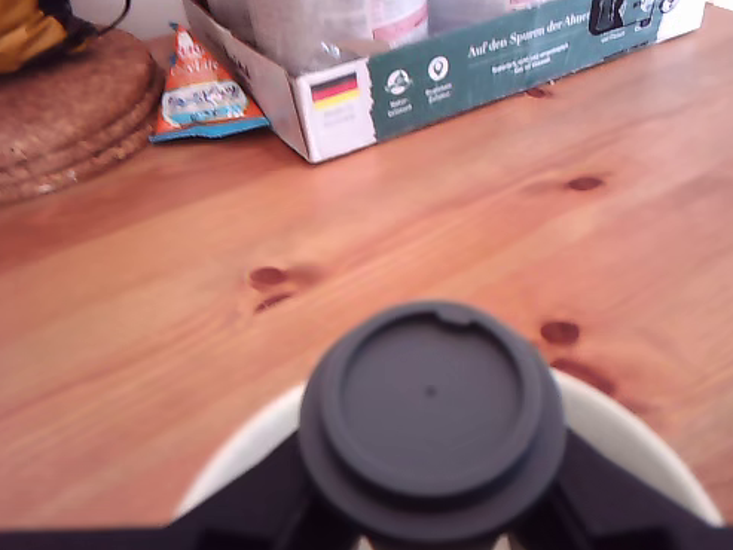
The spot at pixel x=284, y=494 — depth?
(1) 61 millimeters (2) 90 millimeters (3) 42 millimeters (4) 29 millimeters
(2)
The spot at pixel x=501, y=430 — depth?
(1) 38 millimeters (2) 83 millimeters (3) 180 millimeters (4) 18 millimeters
(2)
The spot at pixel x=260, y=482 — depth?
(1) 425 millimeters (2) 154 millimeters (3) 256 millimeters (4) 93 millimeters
(4)
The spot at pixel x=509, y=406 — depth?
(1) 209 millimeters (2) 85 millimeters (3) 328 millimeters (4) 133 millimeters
(2)
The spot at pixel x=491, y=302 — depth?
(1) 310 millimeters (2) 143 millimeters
(1)
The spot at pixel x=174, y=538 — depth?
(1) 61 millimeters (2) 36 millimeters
(1)
